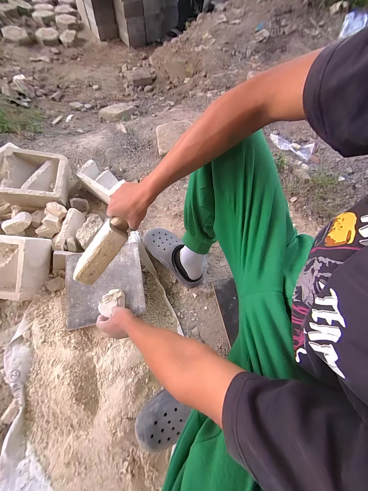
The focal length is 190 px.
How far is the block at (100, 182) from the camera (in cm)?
82.0
